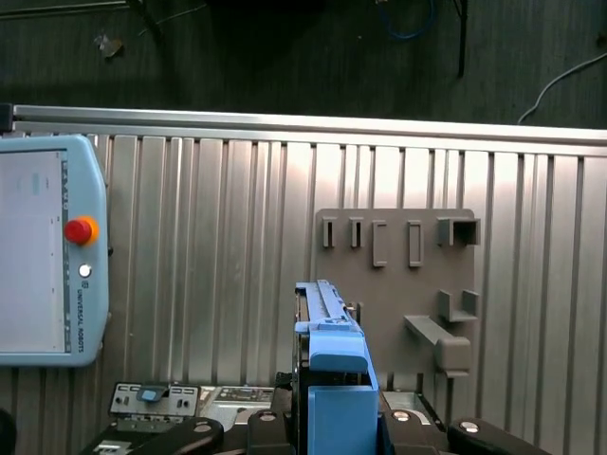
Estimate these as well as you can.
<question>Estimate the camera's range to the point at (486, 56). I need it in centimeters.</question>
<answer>133.5 centimeters</answer>
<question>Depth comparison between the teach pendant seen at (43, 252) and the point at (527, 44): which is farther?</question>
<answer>the point at (527, 44)</answer>
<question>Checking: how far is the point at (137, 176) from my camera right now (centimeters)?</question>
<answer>51.4 centimeters</answer>
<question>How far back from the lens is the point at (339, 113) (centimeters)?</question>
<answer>134.7 centimeters</answer>
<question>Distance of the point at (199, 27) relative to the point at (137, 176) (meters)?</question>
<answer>1.094 meters</answer>
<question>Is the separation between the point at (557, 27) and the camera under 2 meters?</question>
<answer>yes</answer>
